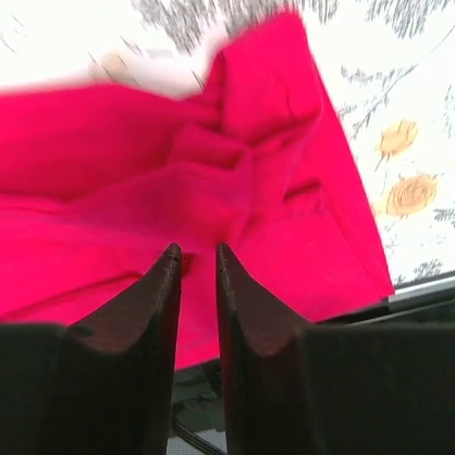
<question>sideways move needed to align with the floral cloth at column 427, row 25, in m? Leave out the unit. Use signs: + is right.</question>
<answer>0.095</answer>
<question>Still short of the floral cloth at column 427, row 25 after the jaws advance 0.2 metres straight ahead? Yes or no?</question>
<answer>No.</answer>
